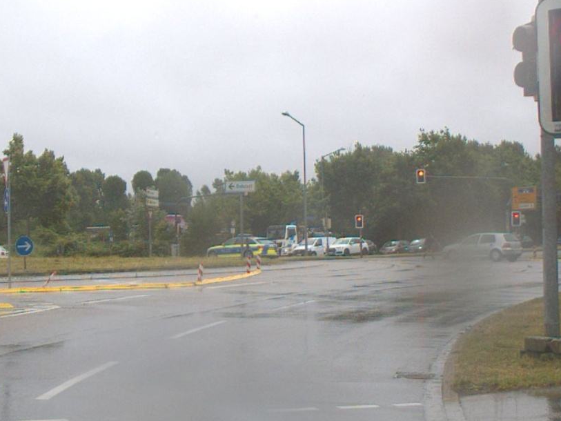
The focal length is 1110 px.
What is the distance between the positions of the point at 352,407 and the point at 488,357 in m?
3.23

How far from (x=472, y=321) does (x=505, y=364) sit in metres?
6.24

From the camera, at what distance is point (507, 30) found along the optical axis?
349 inches

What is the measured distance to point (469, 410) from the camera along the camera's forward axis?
9979 millimetres

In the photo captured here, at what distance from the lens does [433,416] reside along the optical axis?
9700 mm

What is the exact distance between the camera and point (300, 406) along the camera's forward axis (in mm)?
9872

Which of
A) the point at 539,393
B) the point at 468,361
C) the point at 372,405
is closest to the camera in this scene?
the point at 372,405

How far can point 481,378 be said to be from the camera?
11.3m

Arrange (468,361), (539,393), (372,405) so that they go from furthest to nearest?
(468,361), (539,393), (372,405)

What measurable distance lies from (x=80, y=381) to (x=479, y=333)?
609cm

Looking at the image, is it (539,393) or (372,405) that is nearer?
(372,405)

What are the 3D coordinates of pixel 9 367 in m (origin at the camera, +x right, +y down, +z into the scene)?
(-5.02, 2.77, 20.25)

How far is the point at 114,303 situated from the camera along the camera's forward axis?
75.4 ft

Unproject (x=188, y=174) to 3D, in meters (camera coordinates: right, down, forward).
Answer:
(-3.78, -1.40, 45.56)

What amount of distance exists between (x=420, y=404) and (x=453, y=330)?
24.2ft

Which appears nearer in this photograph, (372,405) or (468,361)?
(372,405)

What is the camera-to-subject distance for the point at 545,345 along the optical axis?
12782 mm

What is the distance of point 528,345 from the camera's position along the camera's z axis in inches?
508

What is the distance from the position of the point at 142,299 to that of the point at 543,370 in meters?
13.5

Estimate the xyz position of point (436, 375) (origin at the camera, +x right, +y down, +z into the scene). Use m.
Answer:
(1.71, 1.74, 12.45)

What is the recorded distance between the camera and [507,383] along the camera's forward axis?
11138 mm

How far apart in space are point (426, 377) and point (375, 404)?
7.72 feet
